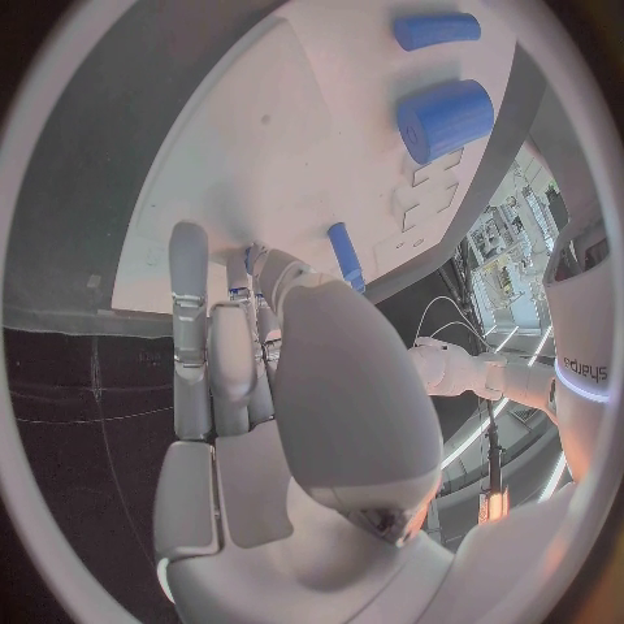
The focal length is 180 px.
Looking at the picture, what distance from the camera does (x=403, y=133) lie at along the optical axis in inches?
3.24

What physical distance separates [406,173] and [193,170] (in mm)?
160

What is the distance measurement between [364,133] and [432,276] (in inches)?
31.11

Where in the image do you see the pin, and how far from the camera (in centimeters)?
(346, 255), 13.8 centimeters

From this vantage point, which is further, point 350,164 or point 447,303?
point 447,303

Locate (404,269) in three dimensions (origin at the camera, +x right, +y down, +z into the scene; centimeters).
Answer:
(26.0, -8.7, 41.5)

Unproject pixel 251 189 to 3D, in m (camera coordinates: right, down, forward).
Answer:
(-0.035, -0.063, 0.100)

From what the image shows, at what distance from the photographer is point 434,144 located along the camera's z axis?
66 mm

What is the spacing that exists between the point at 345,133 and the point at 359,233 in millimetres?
113

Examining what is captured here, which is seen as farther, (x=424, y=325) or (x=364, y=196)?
(x=424, y=325)

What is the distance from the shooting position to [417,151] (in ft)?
0.259

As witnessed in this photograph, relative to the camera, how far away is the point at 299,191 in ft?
0.382

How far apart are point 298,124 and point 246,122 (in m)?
0.028

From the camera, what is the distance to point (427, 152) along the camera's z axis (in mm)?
72

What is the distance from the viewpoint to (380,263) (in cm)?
29.2

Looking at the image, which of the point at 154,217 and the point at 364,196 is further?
the point at 364,196

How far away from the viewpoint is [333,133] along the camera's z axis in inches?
3.30

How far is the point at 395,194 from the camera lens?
145 mm
